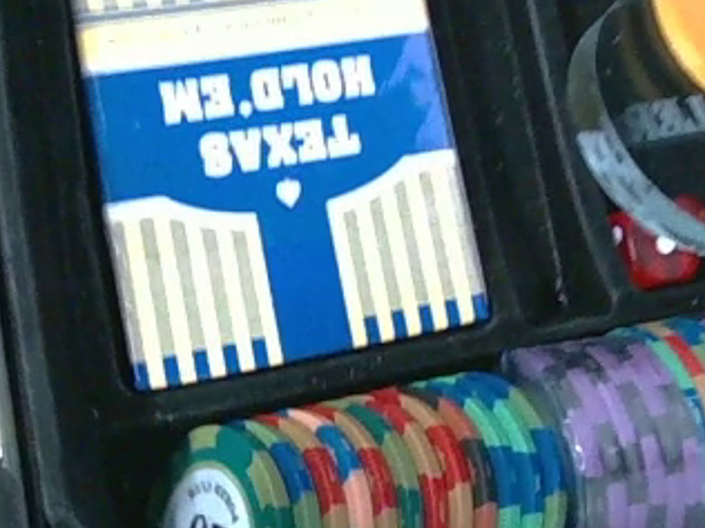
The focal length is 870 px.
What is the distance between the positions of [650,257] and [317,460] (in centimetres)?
8.0

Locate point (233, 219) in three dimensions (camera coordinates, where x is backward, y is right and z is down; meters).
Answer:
(-0.157, -0.021, -0.008)

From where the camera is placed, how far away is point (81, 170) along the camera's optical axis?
15.5cm

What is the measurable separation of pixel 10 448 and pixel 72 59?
67 mm

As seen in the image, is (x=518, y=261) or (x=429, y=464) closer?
(x=429, y=464)

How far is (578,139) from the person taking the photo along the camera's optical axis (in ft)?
0.584

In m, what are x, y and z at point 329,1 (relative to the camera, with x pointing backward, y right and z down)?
(-0.164, -0.004, -0.051)

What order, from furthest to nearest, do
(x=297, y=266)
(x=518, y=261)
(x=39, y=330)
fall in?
(x=518, y=261) → (x=297, y=266) → (x=39, y=330)

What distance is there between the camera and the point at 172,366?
0.504ft

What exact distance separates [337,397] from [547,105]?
7.5 cm

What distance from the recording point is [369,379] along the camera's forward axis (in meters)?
0.161

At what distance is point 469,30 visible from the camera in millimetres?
188

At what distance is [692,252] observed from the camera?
17.7cm

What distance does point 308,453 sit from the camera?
147 millimetres

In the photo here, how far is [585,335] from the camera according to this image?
0.171m

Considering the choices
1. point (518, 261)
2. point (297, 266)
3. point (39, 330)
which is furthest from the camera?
point (518, 261)

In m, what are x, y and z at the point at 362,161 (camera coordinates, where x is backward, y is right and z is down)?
(-0.163, 0.002, -0.019)

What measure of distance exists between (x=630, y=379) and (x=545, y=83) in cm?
6.6

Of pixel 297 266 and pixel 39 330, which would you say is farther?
pixel 297 266

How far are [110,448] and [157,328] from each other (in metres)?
0.022

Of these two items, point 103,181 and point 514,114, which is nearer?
point 103,181

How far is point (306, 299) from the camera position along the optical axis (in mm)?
159

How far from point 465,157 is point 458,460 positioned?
0.060 metres
